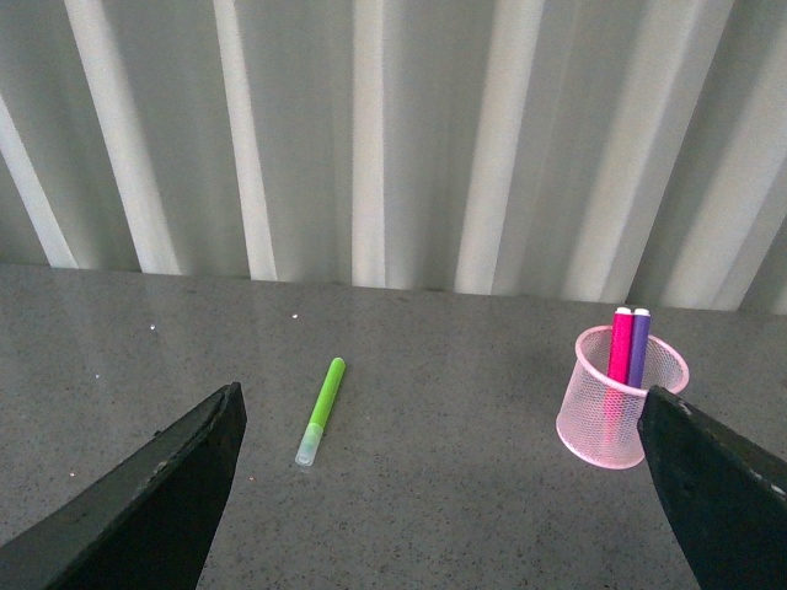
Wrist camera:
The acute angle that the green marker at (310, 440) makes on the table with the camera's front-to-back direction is 7°.
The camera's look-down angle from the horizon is 31°.
